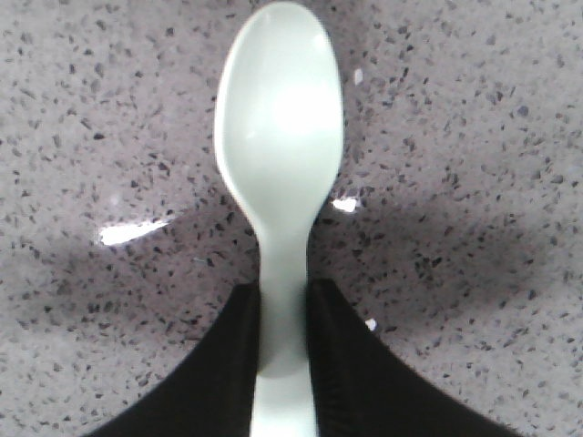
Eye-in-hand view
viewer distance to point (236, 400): 2.7 inches.
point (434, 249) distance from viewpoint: 5.1 inches.
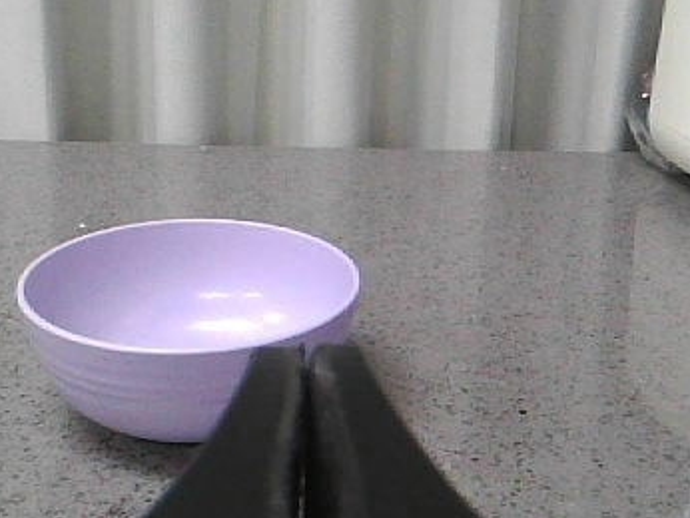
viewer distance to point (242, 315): 17.3 inches.
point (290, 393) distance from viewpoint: 4.1 inches.
